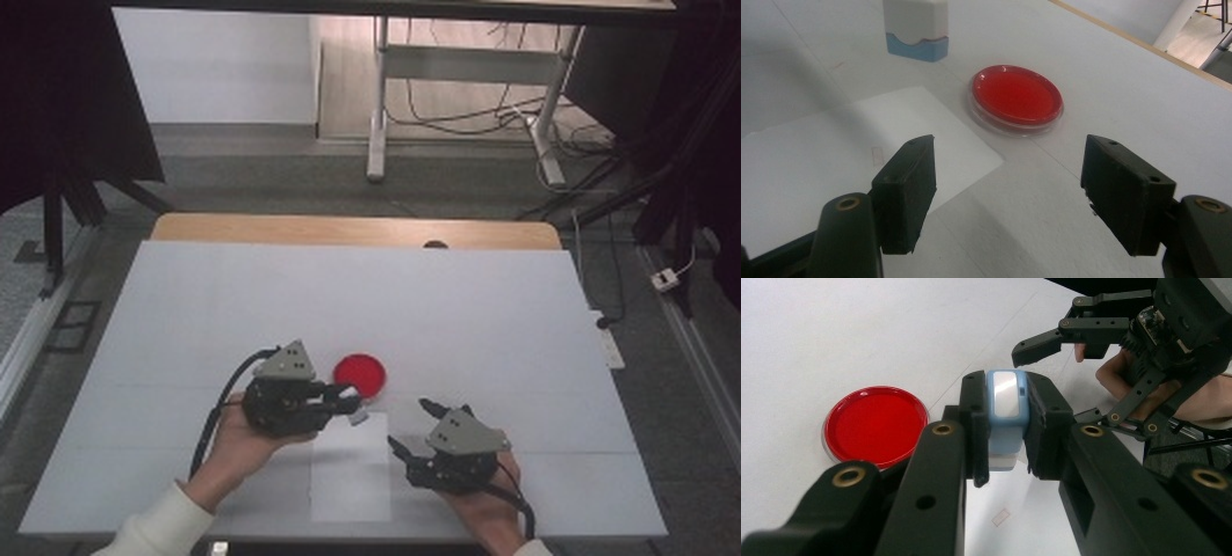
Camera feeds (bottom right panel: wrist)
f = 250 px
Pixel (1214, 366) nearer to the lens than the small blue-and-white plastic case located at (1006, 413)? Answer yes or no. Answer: No.
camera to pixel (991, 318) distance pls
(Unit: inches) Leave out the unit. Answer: 13
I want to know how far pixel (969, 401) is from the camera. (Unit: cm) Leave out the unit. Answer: 9
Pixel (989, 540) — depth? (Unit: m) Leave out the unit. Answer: 0.17
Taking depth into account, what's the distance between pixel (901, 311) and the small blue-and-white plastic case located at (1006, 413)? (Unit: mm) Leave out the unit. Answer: 264
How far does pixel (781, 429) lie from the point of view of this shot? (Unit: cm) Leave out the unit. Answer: 19
